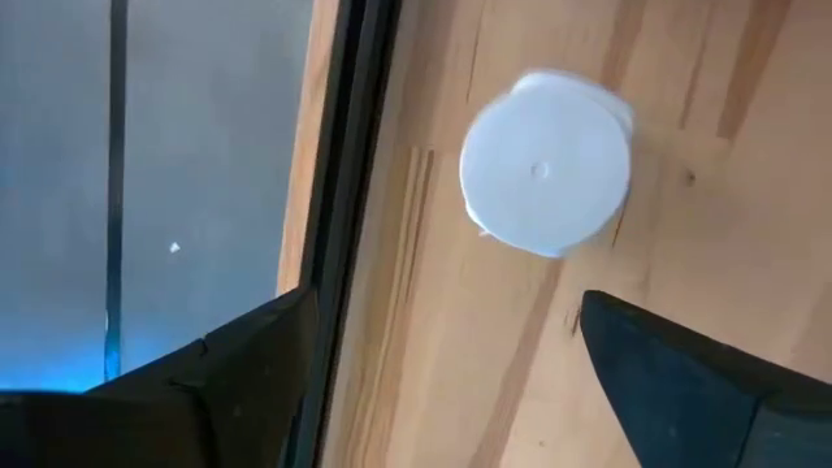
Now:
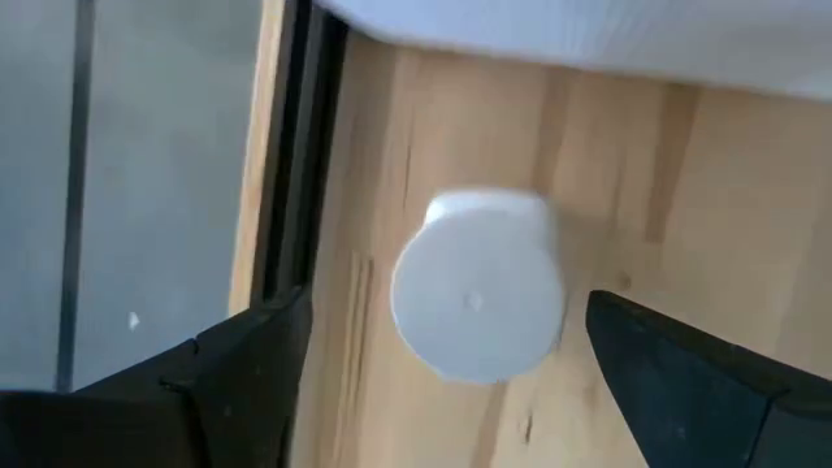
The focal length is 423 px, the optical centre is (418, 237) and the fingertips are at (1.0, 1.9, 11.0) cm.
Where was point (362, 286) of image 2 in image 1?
[420, 176]
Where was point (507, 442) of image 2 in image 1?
[553, 334]
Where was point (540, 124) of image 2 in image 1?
[617, 9]
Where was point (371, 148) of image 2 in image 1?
[437, 39]
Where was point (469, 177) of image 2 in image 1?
[538, 67]
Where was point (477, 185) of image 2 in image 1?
[551, 69]
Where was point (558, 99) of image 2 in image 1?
out of view
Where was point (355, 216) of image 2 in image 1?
[417, 108]
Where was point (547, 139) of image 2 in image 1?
[624, 26]
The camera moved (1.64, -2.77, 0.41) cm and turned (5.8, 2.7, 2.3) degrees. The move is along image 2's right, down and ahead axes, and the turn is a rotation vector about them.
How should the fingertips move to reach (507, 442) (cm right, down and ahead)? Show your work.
In image 1: (553, 334)
Lens distortion: small
Without the rotation = (553, 334) rotated by (-5.8, -2.7, -2.3) degrees = (539, 373)
Parallax in y = 373 - 442 = -69 px
Pixels from centre = 373 - 237 = 136 px
Depth = (focal length * move down - pixels from centre * move ahead) / parallax = (423 * (-2.77) - 136 * 0.41) / (-69) = (-1171.71 - 55.76) / (-69) = -1227.47 / (-69) = 17.8 cm
Right of the camera = (x - centre x) * depth / focal length = (507 - 418) * 17.8 / 423 = 3.7 cm
Down from the camera = (y - centre y) * depth / focal length = (442 - 237) * 17.8 / 423 = 8.6 cm
Offset = (right, down, depth) - fingertips = (3.7, 8.6, 17.8) - (1.0, 1.9, 11.0) = (2.7, 6.7, 6.8) cm
Is that point where the fingertips would close? no
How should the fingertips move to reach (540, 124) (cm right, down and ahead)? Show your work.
In image 1: (617, 9)
Lens distortion: small
Without the rotation = (617, 9) rotated by (-5.8, -2.7, -2.3) degrees = (577, 59)
Parallax in y = 59 - 124 = -65 px
Pixels from centre = 59 - 237 = -178 px
Depth = (focal length * move down - pixels from centre * move ahead) / parallax = (423 * (-2.77) - (-178) * 0.41) / (-65) = (-1171.71 - (-72.98)) / (-65) = -1098.73 / (-65) = 16.9 cm
Right of the camera = (x - centre x) * depth / focal length = (540 - 418) * 16.9 / 423 = 4.9 cm
Down from the camera = (y - centre y) * depth / focal length = (124 - 237) * 16.9 / 423 = -4.5 cm
Offset = (right, down, depth) - fingertips = (4.9, -4.5, 16.9) - (1.0, 1.9, 11.0) = (3.9, -6.4, 5.9) cm
Is that point where the fingertips would close? no
